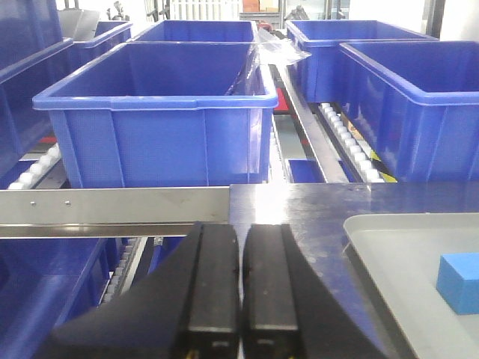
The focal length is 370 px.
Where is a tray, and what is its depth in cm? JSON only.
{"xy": [390, 247], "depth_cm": 39.0}
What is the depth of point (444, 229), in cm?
41.9
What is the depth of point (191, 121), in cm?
53.7
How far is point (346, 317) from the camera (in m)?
0.07
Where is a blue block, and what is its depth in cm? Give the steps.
Pixel: (457, 281)
Edges: (457, 253), (457, 314)
Apparent size = 314 - 253 = 61 px
True size ≈ 4.9 cm
Depth = focal length * true size / apparent size = 370 * 4.9 / 61 = 29.7 cm
